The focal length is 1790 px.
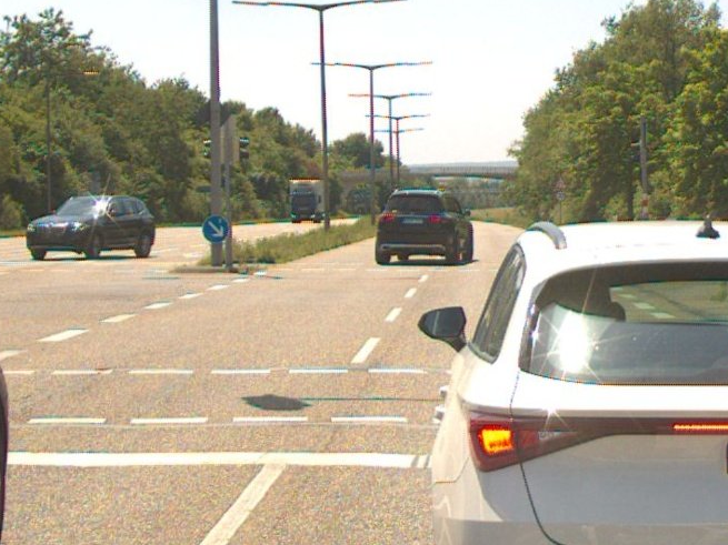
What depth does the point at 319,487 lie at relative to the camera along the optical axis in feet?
32.5

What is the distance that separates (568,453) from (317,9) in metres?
66.2

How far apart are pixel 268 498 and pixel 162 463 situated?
5.27 ft

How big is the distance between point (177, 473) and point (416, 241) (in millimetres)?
34054

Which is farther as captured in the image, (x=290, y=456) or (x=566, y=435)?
(x=290, y=456)

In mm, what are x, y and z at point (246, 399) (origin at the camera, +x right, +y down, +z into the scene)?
(-910, 939, 14201)

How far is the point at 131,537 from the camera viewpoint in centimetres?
837

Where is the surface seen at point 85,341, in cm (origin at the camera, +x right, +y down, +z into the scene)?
(-305, 71, 2023)

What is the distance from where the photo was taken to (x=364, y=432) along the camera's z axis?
12220mm

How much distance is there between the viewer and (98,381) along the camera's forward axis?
15840 mm

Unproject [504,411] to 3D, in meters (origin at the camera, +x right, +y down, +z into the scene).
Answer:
(0.39, 0.36, 4.93)

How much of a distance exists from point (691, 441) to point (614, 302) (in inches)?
18.4

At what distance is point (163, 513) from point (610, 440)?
4.75 metres

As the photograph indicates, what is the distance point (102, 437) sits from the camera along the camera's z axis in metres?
12.0

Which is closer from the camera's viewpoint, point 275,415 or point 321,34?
point 275,415

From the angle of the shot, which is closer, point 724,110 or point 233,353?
point 233,353

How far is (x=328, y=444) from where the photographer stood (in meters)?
11.6

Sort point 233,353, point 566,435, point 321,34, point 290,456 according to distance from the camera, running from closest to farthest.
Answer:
point 566,435 < point 290,456 < point 233,353 < point 321,34

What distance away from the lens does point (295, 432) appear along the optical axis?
12136mm

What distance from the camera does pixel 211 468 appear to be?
10500mm

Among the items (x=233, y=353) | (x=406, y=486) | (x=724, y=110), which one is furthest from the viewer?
(x=724, y=110)

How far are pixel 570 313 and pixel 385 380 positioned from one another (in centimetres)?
1062

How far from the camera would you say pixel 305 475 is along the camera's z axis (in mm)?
10214
